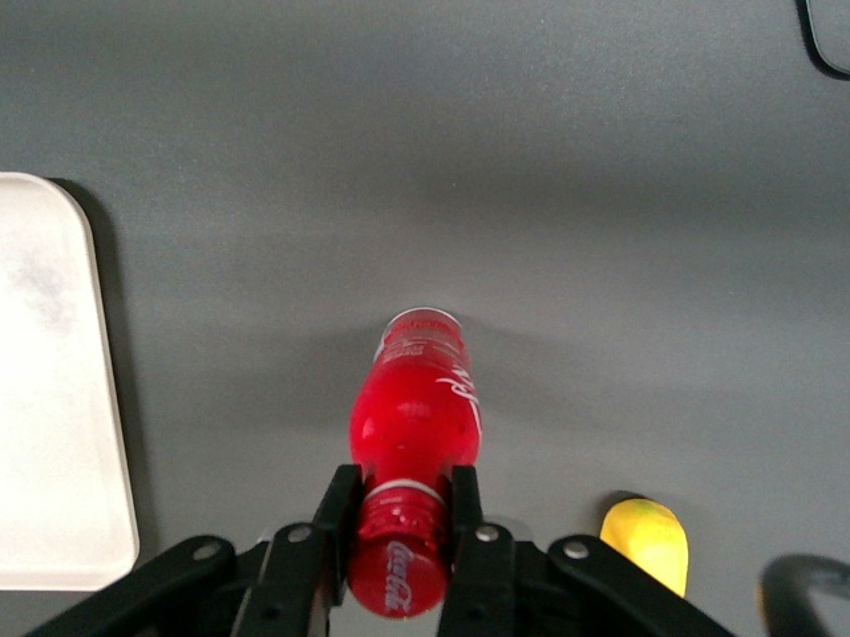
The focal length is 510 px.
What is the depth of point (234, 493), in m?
0.33
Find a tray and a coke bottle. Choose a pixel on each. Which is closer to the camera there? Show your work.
Tray: pixel (55, 437), depth ≈ 31.9 cm
Coke bottle: pixel (413, 410), depth ≈ 17.0 cm
Depths: 17.0 < 31.9
Closer to the camera: coke bottle
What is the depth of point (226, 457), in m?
0.32
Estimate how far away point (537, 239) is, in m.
0.29
